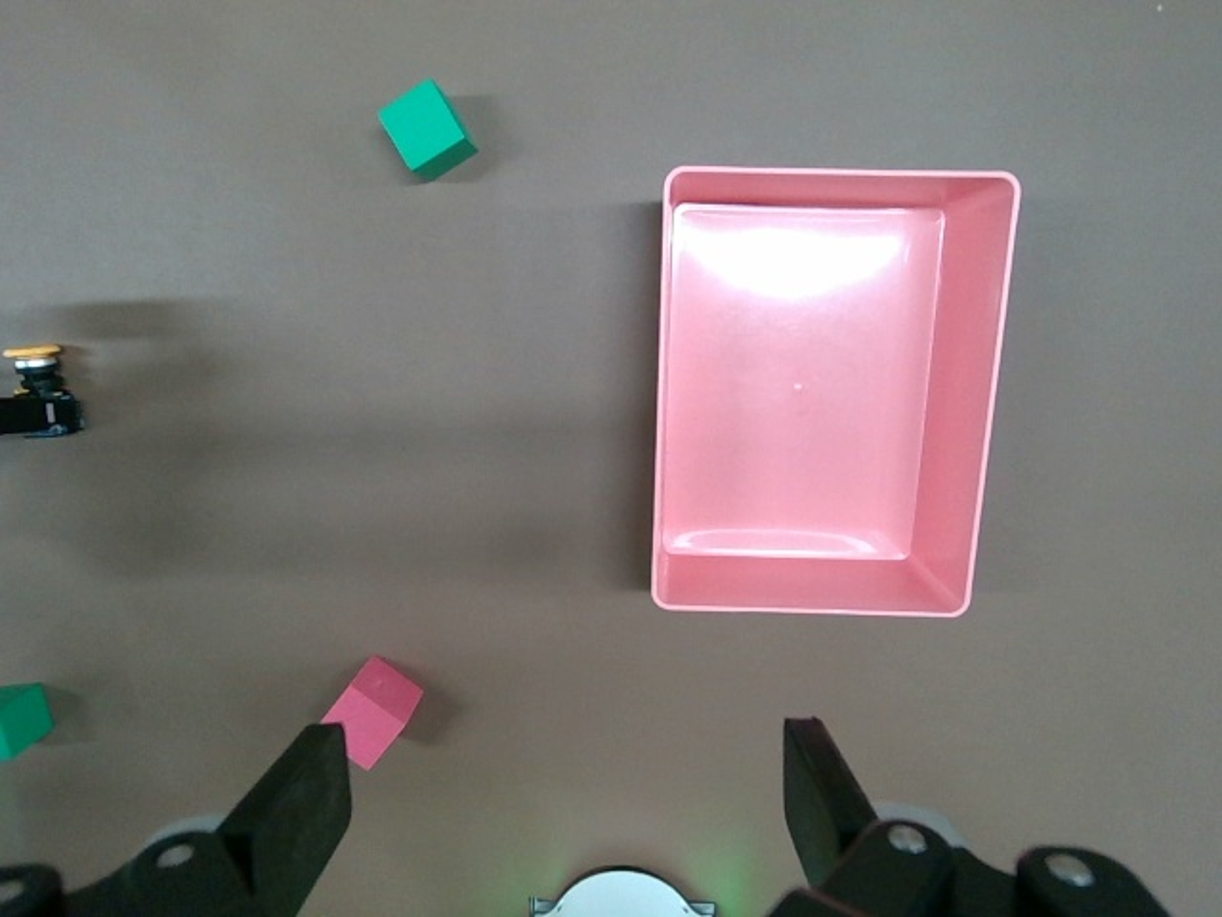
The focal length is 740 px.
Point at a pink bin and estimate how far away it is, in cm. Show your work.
Location: (833, 300)
Edges: (660, 385), (994, 395)
Apparent size = sqrt((994 - 660)^2 + (395 - 385)^2) = 334 px
True size ≈ 25.5 cm
Depth = focal length * true size / apparent size = 740 * 25.5 / 334 = 56.5 cm
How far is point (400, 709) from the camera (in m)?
0.651
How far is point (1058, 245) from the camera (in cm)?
59.2
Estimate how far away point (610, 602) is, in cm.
67.2
